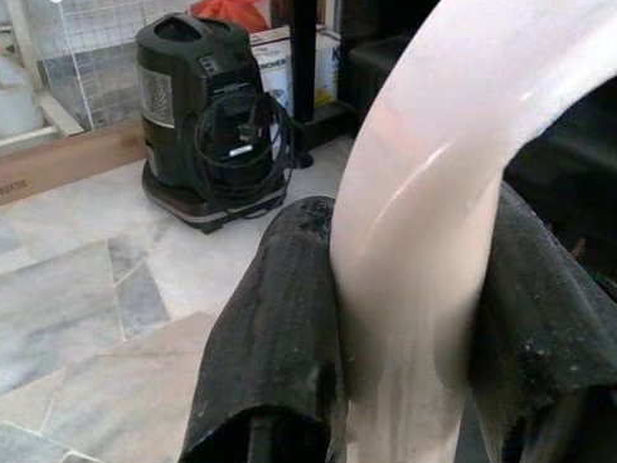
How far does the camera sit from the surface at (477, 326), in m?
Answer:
Roughly 0.065 meters from the viewpoint.
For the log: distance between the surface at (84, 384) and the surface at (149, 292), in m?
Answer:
I'd say 0.218 meters.
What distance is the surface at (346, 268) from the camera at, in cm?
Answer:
Its depth is about 6.7 centimeters.
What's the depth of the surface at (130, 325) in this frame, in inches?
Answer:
Roughly 39.6 inches from the viewpoint.
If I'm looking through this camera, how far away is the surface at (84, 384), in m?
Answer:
It's 0.913 meters away.
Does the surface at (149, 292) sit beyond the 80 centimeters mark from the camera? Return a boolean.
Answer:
true
